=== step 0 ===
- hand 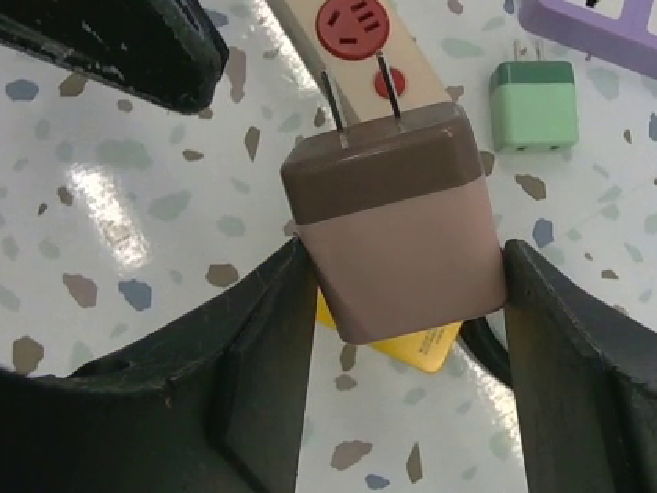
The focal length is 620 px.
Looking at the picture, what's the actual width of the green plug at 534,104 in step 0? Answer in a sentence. Width-wise, the green plug at 534,104 in step 0 comes in at 0.044 meters.
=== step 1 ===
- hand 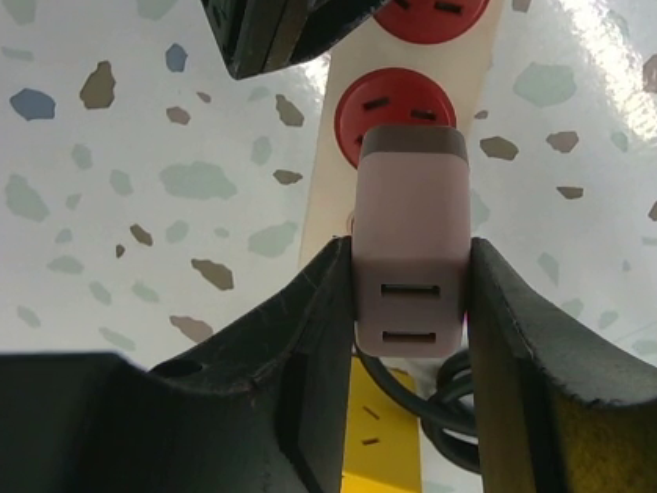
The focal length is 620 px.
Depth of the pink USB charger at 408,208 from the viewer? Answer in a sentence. The depth at the pink USB charger at 408,208 is 0.134 meters.
